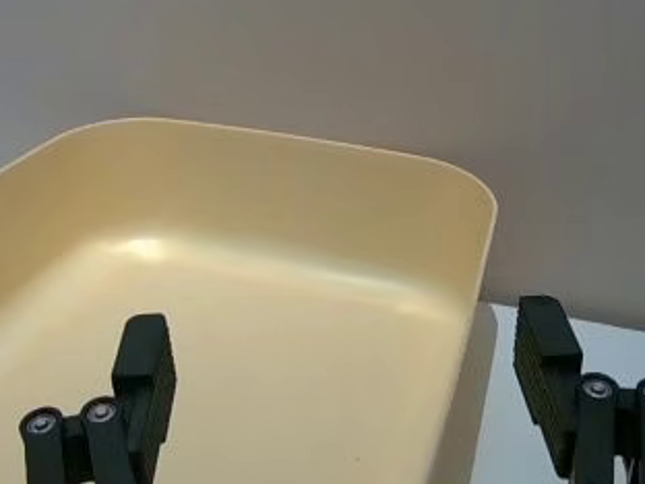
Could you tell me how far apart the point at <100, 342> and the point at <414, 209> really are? ~17.8 cm
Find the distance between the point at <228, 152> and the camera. ~46.0 cm
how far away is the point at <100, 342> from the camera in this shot ~42.3 cm
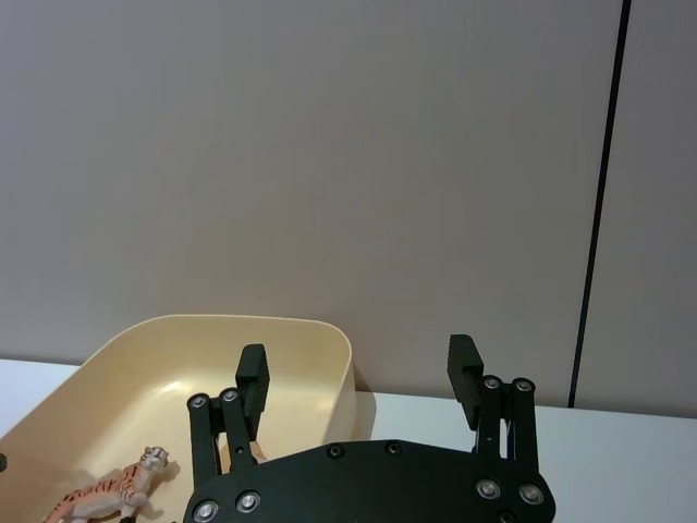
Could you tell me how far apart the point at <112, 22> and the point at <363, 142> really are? ~19.7 cm
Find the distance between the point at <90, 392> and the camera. ~38.9 cm
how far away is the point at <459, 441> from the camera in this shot ~35.6 cm
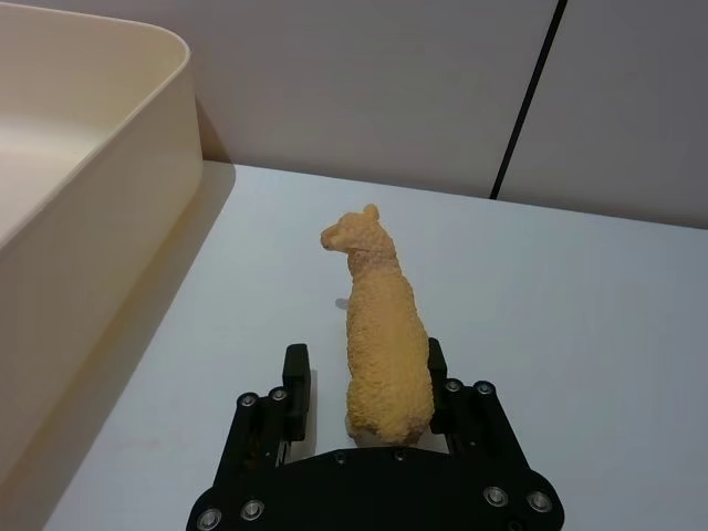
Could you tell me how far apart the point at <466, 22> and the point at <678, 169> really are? ~16.5 cm
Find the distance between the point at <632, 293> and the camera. ~24.1 cm
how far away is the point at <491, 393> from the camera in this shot ~14.7 cm
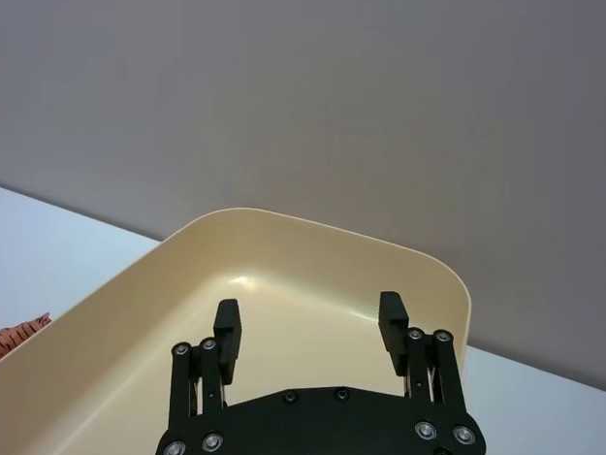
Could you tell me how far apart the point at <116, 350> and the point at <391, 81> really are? ~29.0 cm
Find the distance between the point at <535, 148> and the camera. ~23.9 cm
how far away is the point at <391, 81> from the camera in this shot ~25.6 cm
